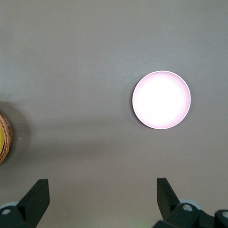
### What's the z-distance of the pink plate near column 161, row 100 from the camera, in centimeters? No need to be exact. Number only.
63

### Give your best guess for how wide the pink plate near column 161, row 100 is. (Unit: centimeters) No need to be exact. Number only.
20

